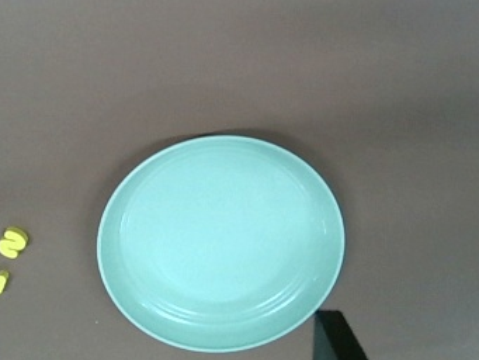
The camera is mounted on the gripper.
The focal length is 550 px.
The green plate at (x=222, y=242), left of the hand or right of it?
right

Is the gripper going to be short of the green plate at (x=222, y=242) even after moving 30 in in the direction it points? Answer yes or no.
no

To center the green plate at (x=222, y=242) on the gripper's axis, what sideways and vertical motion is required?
1.5 in right / 2.9 in down

